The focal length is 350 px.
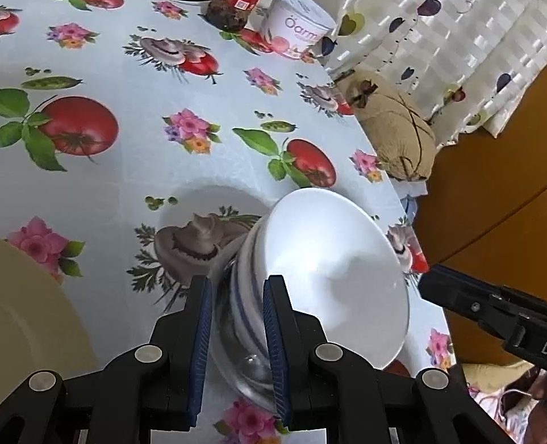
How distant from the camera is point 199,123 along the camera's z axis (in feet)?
1.047

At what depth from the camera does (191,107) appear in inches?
12.76

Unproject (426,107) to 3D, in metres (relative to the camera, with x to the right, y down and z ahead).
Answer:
(0.459, -0.328, 0.925)

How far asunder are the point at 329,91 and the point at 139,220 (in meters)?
0.397

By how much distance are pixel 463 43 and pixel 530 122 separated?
303 millimetres

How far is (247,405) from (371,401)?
0.554 feet

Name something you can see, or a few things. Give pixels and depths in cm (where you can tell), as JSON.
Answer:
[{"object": "yogurt tub", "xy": [299, 24], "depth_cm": 46.2}, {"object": "blue-striped bowl", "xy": [249, 271], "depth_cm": 16.7}, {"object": "white bowl", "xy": [342, 271], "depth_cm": 21.4}, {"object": "clear glass bowl", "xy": [242, 356]}]

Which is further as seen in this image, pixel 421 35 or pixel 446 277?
pixel 421 35

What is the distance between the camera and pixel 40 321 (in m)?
0.139

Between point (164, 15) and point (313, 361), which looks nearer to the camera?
point (313, 361)

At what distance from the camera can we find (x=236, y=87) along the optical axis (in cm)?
38.8

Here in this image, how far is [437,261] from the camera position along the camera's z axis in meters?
1.049

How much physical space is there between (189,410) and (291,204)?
13.6 centimetres

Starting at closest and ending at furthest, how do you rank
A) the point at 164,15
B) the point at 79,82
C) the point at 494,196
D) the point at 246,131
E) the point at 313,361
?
the point at 313,361 → the point at 79,82 → the point at 246,131 → the point at 164,15 → the point at 494,196

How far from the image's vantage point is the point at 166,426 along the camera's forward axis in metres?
0.068

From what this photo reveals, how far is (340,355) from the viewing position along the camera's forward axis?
8.0cm

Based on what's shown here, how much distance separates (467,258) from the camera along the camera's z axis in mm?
961

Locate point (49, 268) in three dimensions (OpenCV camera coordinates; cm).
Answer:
(-13.4, 3.0, 17.9)
